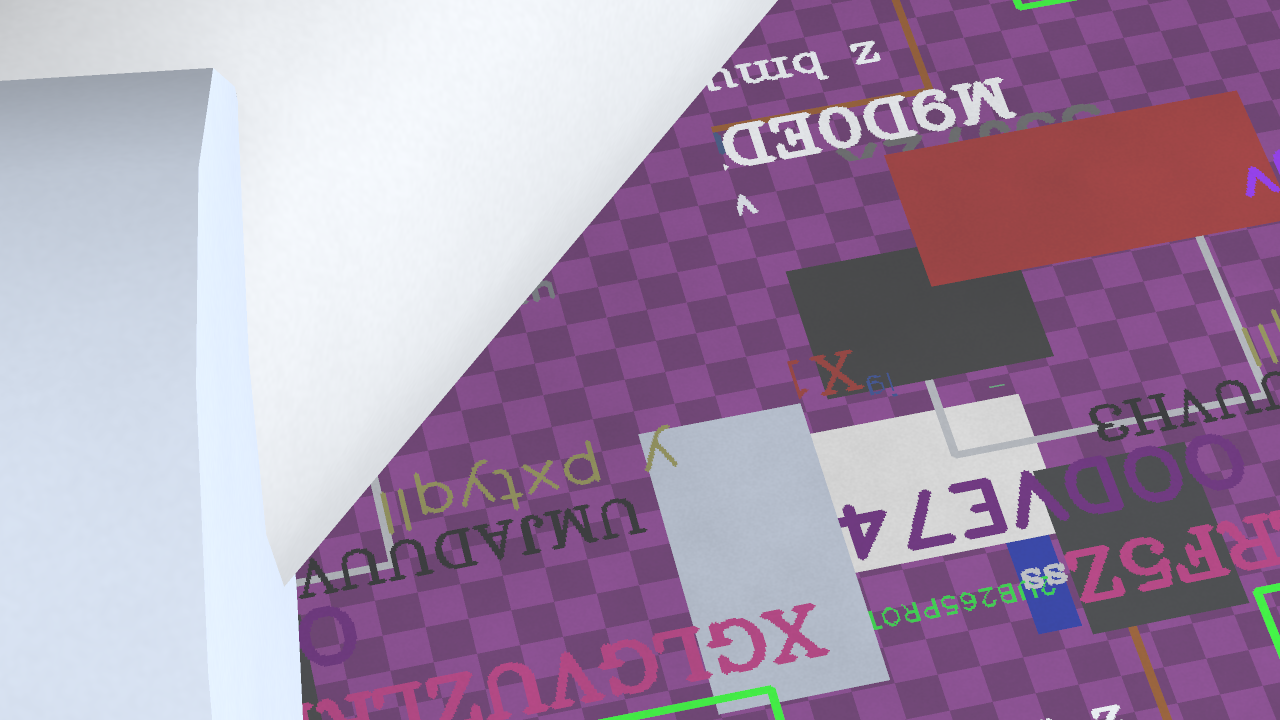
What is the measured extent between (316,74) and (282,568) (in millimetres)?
42

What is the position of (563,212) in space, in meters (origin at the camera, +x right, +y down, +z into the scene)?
(-0.007, -0.014, 0.345)

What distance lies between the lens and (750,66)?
91.4 centimetres

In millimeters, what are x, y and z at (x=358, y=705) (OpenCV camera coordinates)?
(-60, 73, 799)

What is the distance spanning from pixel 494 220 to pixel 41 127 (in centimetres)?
6.5

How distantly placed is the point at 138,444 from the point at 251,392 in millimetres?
48

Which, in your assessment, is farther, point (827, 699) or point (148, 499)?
point (827, 699)

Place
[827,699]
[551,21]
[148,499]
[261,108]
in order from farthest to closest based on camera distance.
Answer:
[827,699] > [551,21] > [261,108] > [148,499]

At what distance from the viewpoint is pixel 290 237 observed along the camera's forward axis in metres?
0.30

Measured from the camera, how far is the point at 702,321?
33.99 inches

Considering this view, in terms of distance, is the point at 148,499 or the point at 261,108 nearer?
the point at 148,499

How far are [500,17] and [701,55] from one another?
42 mm

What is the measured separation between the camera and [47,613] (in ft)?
0.82

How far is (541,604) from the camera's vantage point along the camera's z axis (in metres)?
0.81

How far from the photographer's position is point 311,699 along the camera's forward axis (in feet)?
2.62

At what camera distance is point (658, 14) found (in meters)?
0.35

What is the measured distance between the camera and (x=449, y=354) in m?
0.33

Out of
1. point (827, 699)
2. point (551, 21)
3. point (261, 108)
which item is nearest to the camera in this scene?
point (261, 108)

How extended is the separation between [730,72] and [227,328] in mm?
638

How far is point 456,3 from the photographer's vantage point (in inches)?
12.79

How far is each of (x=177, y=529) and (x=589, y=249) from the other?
2.063ft

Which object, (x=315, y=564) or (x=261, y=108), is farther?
(x=315, y=564)

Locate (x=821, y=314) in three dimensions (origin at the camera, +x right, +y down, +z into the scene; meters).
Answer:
(0.042, -0.010, 0.864)
